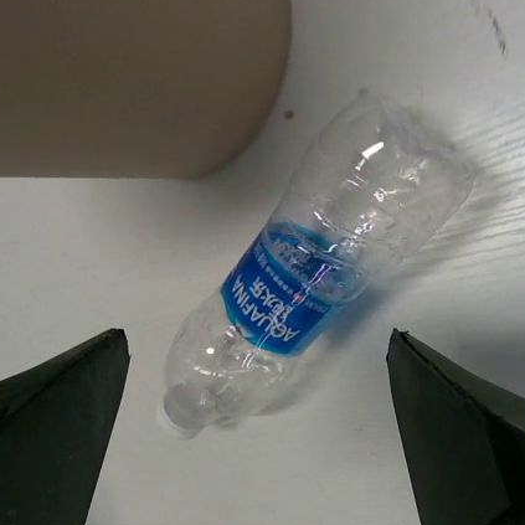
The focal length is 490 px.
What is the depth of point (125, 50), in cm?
18.9
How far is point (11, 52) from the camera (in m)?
0.158
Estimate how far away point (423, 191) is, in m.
0.195
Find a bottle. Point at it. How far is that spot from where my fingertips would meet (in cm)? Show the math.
Where the fingertips would meet: at (257, 343), depth ≈ 14.9 cm
Bottle: at (379, 183), depth ≈ 19.1 cm
Ahead = object depth - fingertip depth = 19.1 - 14.9 = 4.2 cm
Right of the fingertips ≈ 4.6 cm
Down from the fingertips ≈ -5.8 cm
Total distance = √(ahead² + right² + down²) = √(4.2² + 4.6² + (-5.8)²) = 8.5 cm
